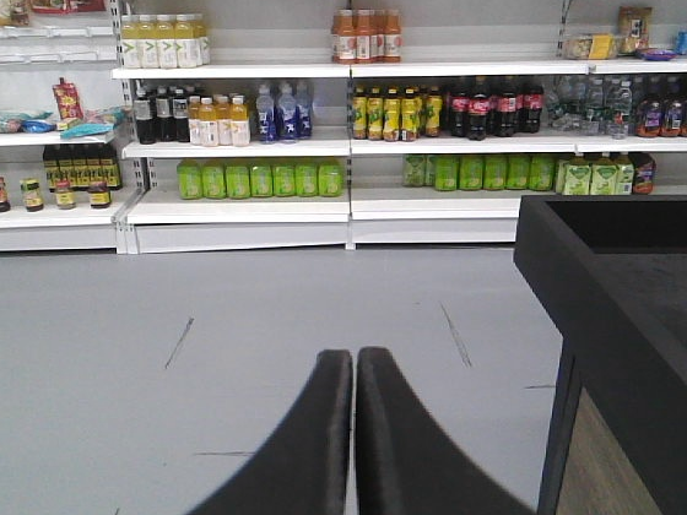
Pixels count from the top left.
In terms of distance to the camera, which is greater: point (141,107) or point (166,426)?
Point (141,107).
For this image, determine the depth of point (525,103). Roughly is fine.
2.5m.
What's the camera depth reading for point (277,39)? Roughly is fine.
2.5m.
